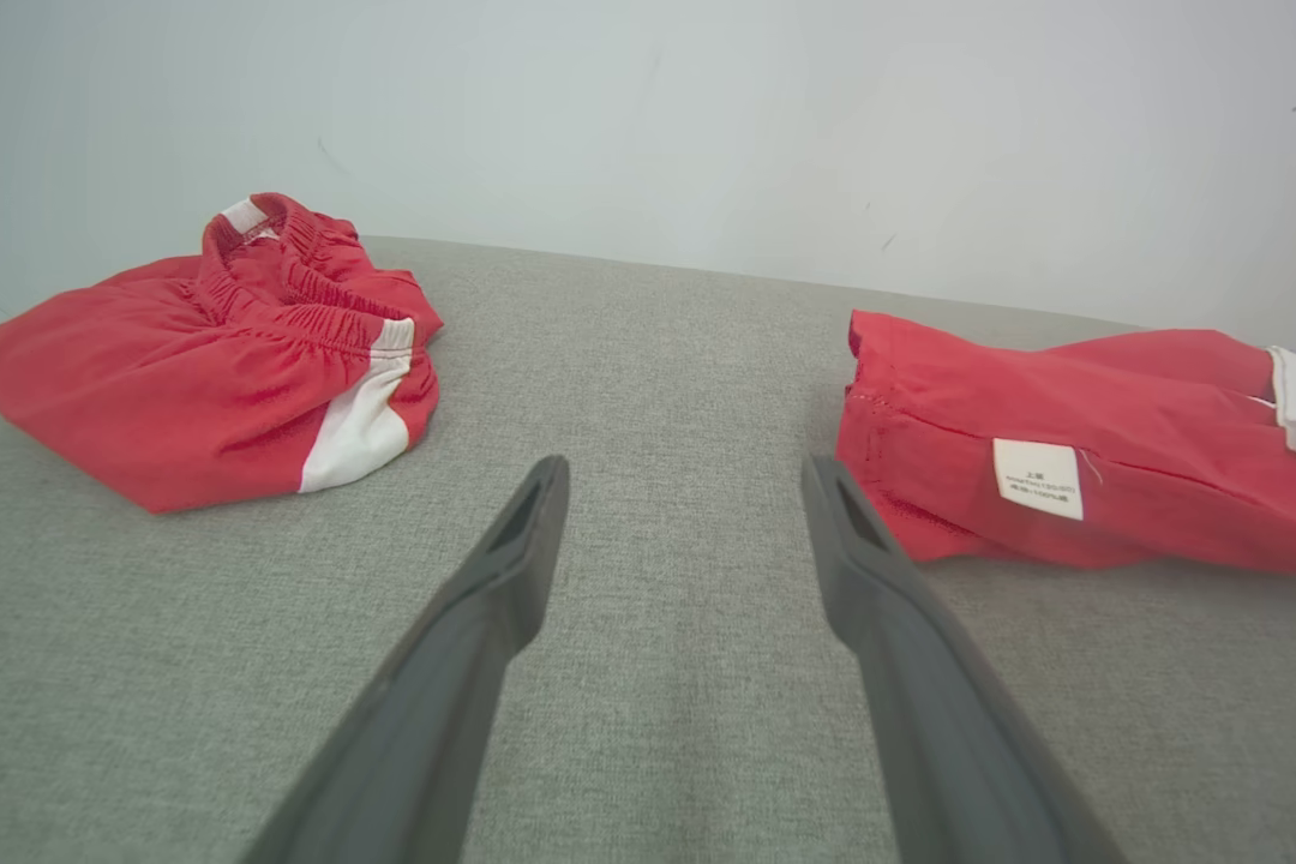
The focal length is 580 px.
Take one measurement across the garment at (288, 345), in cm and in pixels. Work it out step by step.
Physical span ≈ 16.0 cm
Opposite edges: (67, 458), (416, 281)
Span in the image = √((416 - 67)² + (458 - 281)²) = 391 px
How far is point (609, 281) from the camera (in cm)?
39.8
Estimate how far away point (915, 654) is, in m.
0.070
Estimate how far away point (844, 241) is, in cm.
61.5
